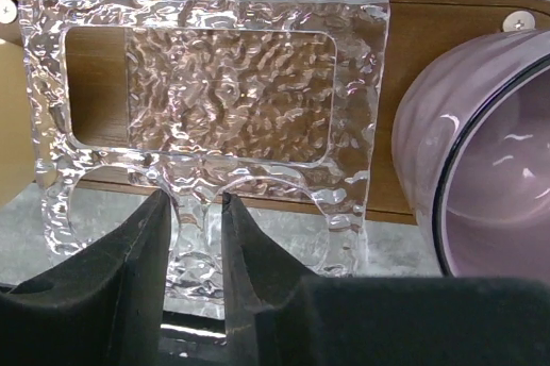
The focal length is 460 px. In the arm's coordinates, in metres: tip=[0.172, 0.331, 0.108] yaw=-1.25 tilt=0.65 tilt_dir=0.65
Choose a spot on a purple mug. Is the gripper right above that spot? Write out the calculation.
Purple mug: at (525, 127)
Spot straight below the gripper: (194, 201)
Gap right in the image: about 0.120 m
Gap up in the image: about 0.014 m
Image right, in the arm's axes = (cos(yaw), sin(yaw)) = (cos(-1.25), sin(-1.25)) = (0.315, -0.949)
Image up, in the arm's axes = (-sin(yaw), cos(yaw)) = (0.949, 0.315)
Move = gap right * image right + gap up * image up = 0.120 * (0.315, -0.949) + 0.014 * (0.949, 0.315) = (0.051, -0.109) m
Goal = tip + move = (0.172, 0.331) + (0.051, -0.109) = (0.223, 0.222) m
Length of the move = sqrt(0.051^2 + (-0.109)^2) = 0.120 m
Lined up (within 0.02 m)? 0.120 >= 0.02, so no
